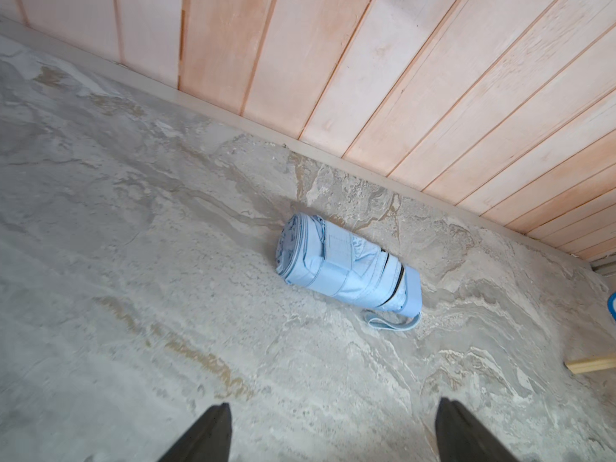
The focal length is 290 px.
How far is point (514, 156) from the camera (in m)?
0.39
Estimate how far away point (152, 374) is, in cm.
19.1
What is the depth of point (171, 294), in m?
0.21
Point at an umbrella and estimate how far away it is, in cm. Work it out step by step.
Pixel: (346, 270)
Edges: (338, 300), (368, 241)
Span in the image = sqrt((368 - 338)^2 + (300 - 241)^2) = 66 px
Real span ≈ 6.0 cm
Distance = focal length * real span / span in the image = 290 * 6.0 / 66 = 26.4 cm
